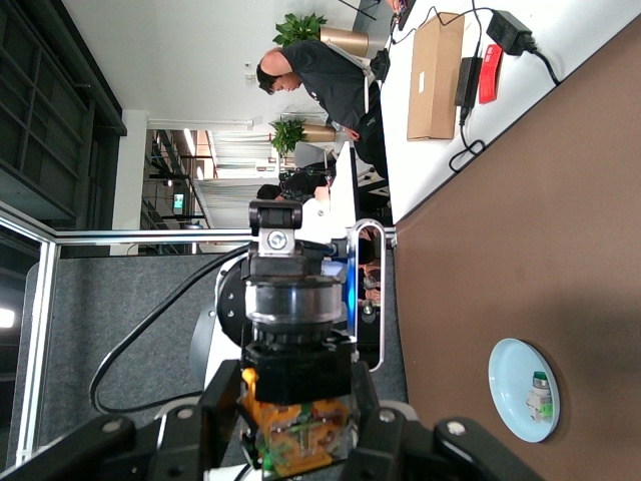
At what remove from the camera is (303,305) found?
14.3cm

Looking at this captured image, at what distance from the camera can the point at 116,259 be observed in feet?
4.351

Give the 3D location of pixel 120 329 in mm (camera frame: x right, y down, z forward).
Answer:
(-676, 290, 1287)

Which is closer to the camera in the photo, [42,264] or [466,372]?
[466,372]

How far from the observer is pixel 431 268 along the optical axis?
3.679 feet

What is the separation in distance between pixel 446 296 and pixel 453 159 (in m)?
0.356

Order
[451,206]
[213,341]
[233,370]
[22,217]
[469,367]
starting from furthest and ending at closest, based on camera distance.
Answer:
[22,217] → [451,206] → [469,367] → [213,341] → [233,370]

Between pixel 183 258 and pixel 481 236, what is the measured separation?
967mm

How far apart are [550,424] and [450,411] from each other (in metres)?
0.398

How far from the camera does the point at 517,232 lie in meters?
0.746

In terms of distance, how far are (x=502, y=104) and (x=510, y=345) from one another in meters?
0.483

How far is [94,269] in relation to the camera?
131.3cm

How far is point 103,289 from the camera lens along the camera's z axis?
4.282 feet

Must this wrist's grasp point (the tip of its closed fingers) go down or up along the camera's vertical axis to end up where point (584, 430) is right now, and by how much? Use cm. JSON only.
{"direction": "down", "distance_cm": 23.1}

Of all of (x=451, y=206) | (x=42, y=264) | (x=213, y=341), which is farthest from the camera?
(x=42, y=264)

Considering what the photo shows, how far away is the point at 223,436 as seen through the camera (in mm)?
130

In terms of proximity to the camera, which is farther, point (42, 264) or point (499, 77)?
point (42, 264)

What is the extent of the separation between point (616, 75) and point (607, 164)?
0.123m

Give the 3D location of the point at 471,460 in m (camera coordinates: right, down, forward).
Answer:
(0.037, 0.054, 0.095)

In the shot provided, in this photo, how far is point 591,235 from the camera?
579 mm

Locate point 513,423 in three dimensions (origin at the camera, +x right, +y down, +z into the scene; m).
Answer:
(0.363, 0.346, 0.734)

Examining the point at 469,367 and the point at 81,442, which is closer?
the point at 81,442

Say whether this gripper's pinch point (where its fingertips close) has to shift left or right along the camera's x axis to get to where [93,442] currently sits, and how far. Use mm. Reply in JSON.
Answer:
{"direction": "left", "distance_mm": 50}

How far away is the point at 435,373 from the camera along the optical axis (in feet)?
3.604

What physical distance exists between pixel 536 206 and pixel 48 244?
4.432 feet

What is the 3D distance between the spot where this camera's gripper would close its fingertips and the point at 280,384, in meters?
0.026

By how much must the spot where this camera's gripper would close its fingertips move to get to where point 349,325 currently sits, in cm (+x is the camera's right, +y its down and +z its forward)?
(2.6, -1.0, 6.8)
